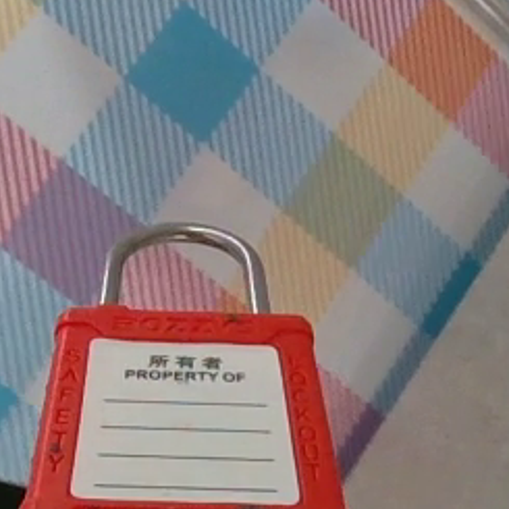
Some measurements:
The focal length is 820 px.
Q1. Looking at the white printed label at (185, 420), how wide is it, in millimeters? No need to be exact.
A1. ~26mm

